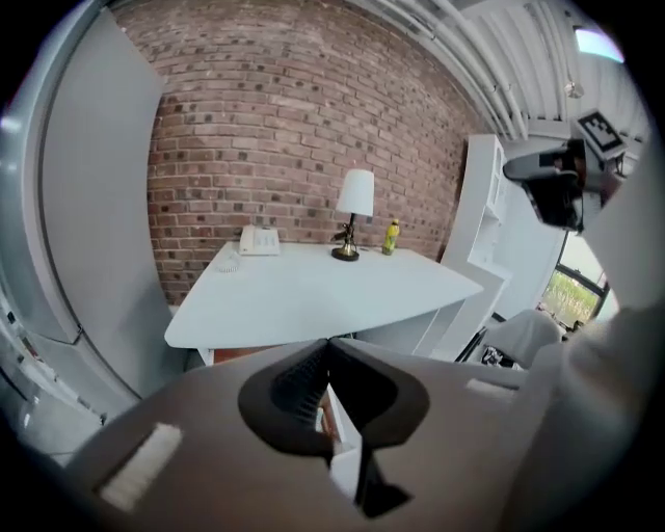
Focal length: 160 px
Which of these is closer to the viewer: the surface at column 433, row 264 or the surface at column 342, row 329?
The surface at column 342, row 329
How far away does the surface at column 294, row 162 sit from the point where this was shot? No need to be exact.
About 66 cm
Which has the larger distance to the camera, the surface at column 436, row 256 or the surface at column 217, row 145?
The surface at column 436, row 256
I need the actual distance from the surface at column 217, row 145 to the surface at column 256, row 261, not the on-screen one. No need to be exact.
About 55 cm
